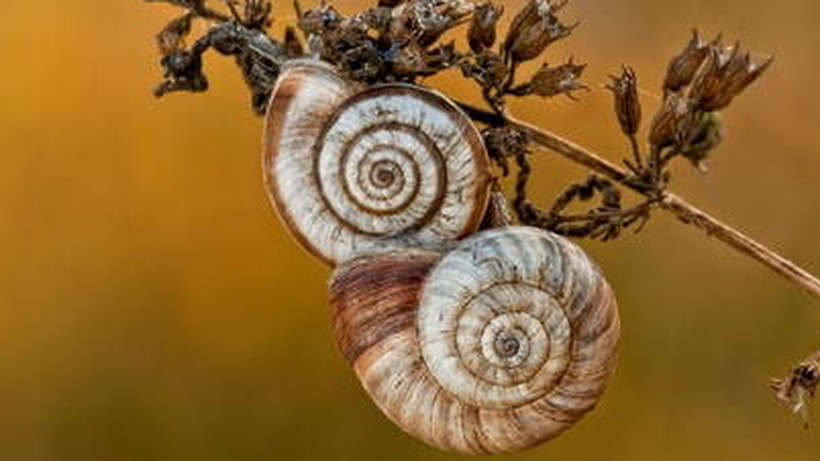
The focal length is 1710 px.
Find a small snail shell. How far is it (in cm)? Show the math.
Pixel: (480, 337)
Endpoints: (337, 331), (617, 343)
Span in the image = sqrt((617 - 337)^2 + (343 - 331)^2) = 280 px
Physical span ≈ 1.6 cm
Distance = focal length * physical span / span in the image = 1710 * 1.6 / 280 = 9.8 cm
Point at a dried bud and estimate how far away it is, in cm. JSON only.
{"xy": [804, 382], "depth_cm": 9.6}
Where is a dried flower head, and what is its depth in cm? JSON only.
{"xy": [535, 27], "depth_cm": 9.8}
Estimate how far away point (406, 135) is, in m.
0.10
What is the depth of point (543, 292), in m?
0.10
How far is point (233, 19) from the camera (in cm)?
10.0
